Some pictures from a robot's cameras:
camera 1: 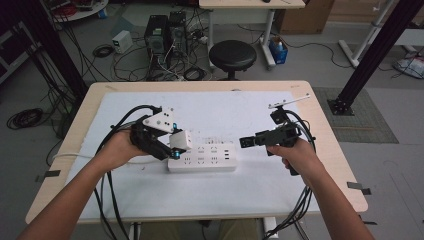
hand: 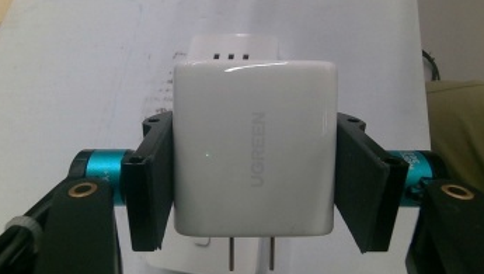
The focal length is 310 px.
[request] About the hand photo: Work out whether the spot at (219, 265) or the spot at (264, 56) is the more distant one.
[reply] The spot at (264, 56) sits farther back.
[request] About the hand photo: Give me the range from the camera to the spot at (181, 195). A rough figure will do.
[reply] Around 93 mm.
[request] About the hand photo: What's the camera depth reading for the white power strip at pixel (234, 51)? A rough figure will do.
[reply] That's 291 mm.
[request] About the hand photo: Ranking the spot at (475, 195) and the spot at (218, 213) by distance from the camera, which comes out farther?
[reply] The spot at (218, 213) is farther.
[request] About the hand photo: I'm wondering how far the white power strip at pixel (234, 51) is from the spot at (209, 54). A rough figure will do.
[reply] It's about 25 mm.
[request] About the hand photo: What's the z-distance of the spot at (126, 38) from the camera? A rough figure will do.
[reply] The camera is 353 mm from the spot at (126, 38).
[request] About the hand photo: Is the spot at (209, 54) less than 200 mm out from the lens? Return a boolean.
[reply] false
